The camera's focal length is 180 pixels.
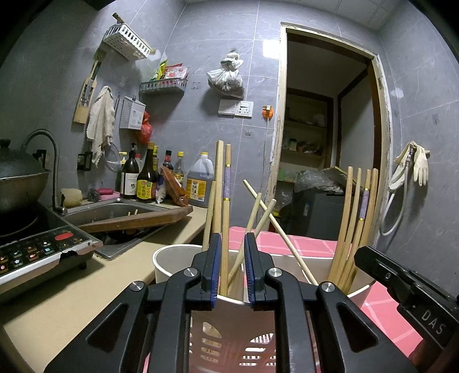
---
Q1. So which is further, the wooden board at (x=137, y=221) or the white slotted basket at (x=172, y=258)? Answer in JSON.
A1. {"estimate": "wooden board"}

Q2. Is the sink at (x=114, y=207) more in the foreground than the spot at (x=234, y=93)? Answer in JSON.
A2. {"estimate": true}

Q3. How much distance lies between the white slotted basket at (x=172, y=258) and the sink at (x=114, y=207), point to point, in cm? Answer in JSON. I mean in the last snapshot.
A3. {"estimate_cm": 65.9}

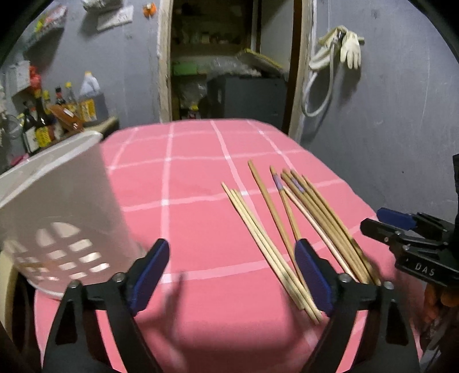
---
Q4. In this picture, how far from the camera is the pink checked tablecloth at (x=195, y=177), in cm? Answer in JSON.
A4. {"estimate_cm": 25.9}

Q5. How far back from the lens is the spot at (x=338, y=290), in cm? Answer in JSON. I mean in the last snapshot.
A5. {"estimate_cm": 6.0}

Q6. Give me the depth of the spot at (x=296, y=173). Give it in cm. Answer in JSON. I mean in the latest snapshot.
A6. {"estimate_cm": 28.6}

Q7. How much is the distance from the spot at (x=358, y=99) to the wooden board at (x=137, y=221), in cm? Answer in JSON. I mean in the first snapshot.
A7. {"estimate_cm": 198.9}

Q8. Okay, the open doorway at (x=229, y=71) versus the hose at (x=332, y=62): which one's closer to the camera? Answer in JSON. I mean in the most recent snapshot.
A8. {"estimate": "hose"}

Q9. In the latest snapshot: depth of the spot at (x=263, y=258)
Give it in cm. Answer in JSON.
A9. {"estimate_cm": 16.7}

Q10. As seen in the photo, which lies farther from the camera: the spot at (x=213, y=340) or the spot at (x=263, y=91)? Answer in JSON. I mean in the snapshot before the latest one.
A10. {"estimate": "spot at (x=263, y=91)"}

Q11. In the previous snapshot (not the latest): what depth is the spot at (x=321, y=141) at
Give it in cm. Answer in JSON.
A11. {"estimate_cm": 196.6}

